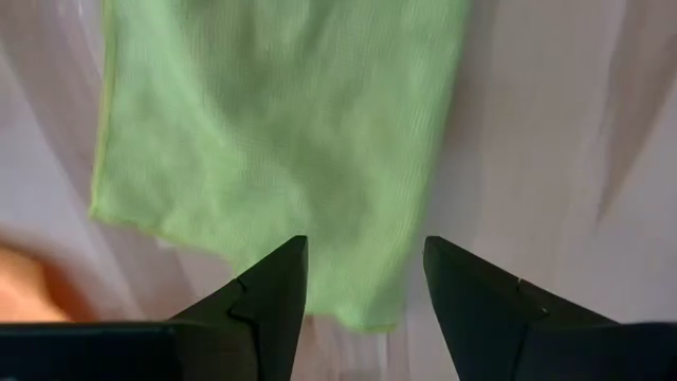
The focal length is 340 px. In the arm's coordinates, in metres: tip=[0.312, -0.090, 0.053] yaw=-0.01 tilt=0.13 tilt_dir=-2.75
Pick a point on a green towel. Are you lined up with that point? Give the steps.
Green towel: at (276, 102)
Where the gripper would land: (378, 179)
Gap right in the image ~ -0.048 m
Gap up in the image ~ 0.038 m
Image right, in the arm's axes = (cos(yaw), sin(yaw)) = (cos(-0.01), sin(-0.01)) = (1.000, -0.010)
Image up, in the arm's axes = (-sin(yaw), cos(yaw)) = (0.010, 1.000)
Move = gap right * image right + gap up * image up = -0.048 * (1.000, -0.010) + 0.038 * (0.010, 1.000) = (-0.048, 0.038) m
Target = tip + move = (0.312, -0.090) + (-0.048, 0.038) = (0.264, -0.052) m
Distance to move = sqrt((-0.048)**2 + 0.038**2) = 0.061 m
Lined up (within 0.02 m)? 0.061 >= 0.02, so no
